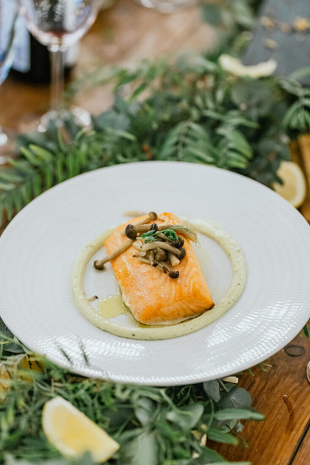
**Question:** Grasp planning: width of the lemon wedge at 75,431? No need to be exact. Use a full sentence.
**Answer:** The width across the lemon wedge at 75,431 works out to 3 centimeters.

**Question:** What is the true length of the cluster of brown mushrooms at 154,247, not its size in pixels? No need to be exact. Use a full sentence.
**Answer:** End to end, the cluster of brown mushrooms at 154,247 spans about 9 centimeters.

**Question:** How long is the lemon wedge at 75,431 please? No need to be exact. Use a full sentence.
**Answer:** In real life, the lemon wedge at 75,431 is about 6 centimeters long.

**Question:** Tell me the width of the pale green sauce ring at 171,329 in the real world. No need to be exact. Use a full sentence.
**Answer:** The pale green sauce ring at 171,329 is roughly 15 centimeters across.

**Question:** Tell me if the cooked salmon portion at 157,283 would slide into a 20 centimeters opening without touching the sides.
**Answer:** Yes

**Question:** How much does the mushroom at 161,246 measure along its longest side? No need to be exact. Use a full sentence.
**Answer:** The longest side of the mushroom at 161,246 is approximately 4 centimeters.

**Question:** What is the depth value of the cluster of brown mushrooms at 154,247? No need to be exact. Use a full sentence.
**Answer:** Seen from the camera, the cluster of brown mushrooms at 154,247 lies at a depth of 62 centimeters.

